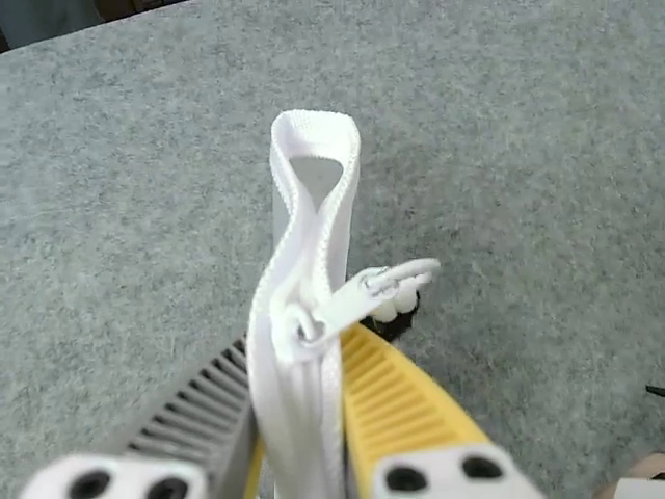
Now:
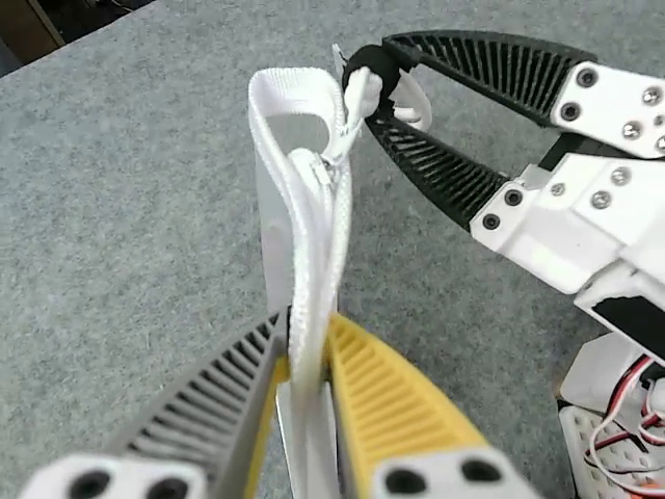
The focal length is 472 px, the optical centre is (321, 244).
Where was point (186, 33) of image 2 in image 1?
[272, 25]
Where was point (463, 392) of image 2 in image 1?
hidden
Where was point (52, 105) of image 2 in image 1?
[122, 71]
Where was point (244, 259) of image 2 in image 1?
hidden
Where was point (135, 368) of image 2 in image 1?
[154, 373]
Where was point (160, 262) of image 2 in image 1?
[201, 264]
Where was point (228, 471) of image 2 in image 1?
on the gripper
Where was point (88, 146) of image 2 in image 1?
[151, 122]
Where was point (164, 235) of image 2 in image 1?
[210, 235]
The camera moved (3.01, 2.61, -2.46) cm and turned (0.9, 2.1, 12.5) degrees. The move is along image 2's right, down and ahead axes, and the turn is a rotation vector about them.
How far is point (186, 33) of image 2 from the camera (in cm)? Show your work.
Match in image 1: (272, 25)
Lens distortion: small
With the camera's turn undone = (272, 25) rotated by (-0.9, -2.1, -12.5) degrees = (209, 50)
Parallax in x = 209 - 186 = 23 px
Pixels from centre = 209 - 321 = -112 px
Depth = (focal length * move right - pixels from centre * move ahead) / parallax = (472 * 3.01 - (-112) * (-2.46)) / 23 = (1420.72 - 275.52) / 23 = 1145.2 / 23 = 49.8 cm
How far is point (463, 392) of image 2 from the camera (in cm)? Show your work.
Match in image 1: hidden, so can't triangulate
Depth by eye ≈ 31.8 cm
